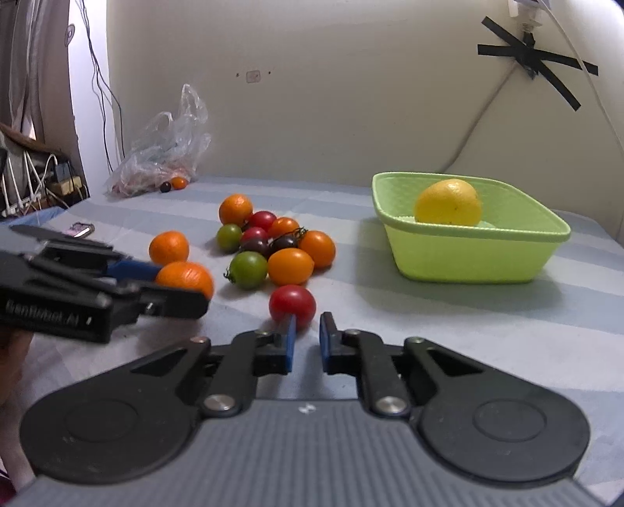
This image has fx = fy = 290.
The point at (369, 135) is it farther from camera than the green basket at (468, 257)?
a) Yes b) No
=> a
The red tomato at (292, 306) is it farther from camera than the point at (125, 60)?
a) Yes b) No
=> b
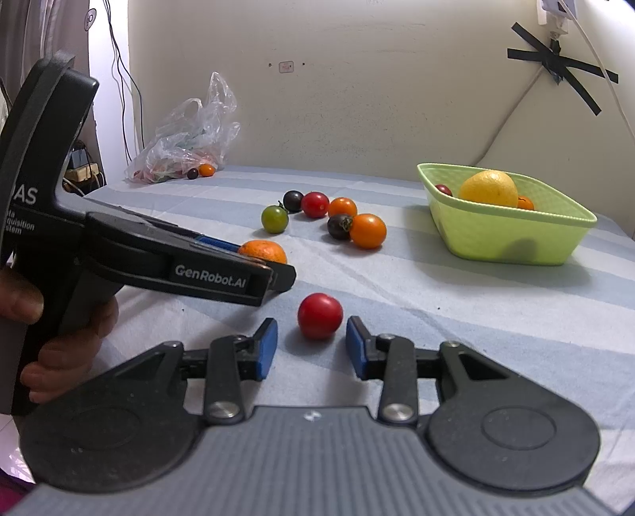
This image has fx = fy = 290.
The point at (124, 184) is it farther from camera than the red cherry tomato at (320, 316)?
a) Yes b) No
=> a
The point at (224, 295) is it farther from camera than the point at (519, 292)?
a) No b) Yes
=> a
